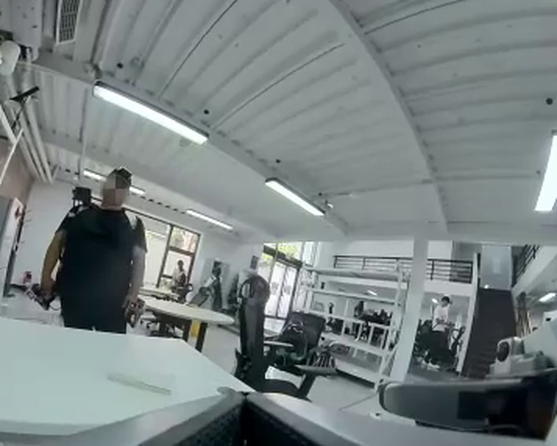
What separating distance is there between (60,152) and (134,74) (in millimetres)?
3087

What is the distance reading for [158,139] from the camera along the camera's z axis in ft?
10.502

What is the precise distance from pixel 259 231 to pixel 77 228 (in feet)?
13.032

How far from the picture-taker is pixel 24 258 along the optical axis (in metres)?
3.321

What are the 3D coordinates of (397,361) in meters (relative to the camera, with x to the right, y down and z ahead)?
(2.061, 2.162, 3.318)

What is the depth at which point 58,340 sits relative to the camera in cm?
46.8

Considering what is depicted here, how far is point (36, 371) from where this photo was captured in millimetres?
275

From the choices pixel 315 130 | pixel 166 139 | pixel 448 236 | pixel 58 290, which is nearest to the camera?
pixel 58 290

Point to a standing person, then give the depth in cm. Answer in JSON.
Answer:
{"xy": [102, 261], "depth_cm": 115.3}

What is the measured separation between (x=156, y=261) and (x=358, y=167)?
398.6cm

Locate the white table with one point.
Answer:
(7, 389)

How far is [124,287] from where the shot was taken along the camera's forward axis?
1.215m

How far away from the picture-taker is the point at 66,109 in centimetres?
248.0

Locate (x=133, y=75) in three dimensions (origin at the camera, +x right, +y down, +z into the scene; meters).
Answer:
(-1.424, -1.642, 2.102)

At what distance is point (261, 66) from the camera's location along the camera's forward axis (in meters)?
2.023

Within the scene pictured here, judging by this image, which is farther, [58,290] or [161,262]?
[161,262]

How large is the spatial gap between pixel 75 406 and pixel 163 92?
291.8 cm

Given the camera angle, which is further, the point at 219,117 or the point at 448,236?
the point at 448,236

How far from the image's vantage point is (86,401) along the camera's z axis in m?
0.264
